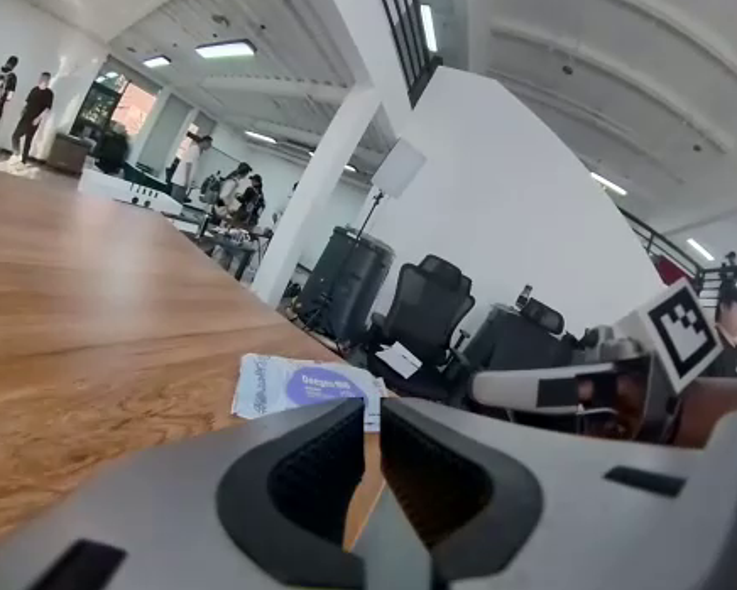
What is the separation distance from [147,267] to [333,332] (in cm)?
189.6

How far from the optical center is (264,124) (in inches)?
179.76

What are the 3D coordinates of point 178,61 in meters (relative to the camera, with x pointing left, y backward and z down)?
(3.402, -2.786, -4.002)

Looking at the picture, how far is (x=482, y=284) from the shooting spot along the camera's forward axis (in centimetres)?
251.7

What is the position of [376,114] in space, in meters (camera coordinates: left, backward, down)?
(-0.080, -2.423, -2.001)

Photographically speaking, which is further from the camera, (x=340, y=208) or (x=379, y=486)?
(x=340, y=208)

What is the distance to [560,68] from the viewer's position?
9.847 ft

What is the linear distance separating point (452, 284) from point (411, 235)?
3.507 feet

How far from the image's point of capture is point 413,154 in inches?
67.08

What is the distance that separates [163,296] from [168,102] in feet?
22.87

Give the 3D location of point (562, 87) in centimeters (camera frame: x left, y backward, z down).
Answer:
(-393.6, -339.5, -410.7)

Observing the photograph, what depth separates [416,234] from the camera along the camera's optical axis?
8.803ft

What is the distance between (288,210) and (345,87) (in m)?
1.91

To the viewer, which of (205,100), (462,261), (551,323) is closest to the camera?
(551,323)

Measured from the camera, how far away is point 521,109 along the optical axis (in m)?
2.34

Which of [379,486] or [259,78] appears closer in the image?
[379,486]

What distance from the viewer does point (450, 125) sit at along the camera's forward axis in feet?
8.47

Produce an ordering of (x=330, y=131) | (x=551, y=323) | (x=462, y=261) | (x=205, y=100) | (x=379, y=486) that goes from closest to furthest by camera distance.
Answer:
1. (x=379, y=486)
2. (x=551, y=323)
3. (x=330, y=131)
4. (x=462, y=261)
5. (x=205, y=100)

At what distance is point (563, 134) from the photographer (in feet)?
14.59

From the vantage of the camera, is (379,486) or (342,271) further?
(342,271)

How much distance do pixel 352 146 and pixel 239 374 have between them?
2.42 m

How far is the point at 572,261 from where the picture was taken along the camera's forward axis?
2.27 m

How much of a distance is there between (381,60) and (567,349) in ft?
9.79
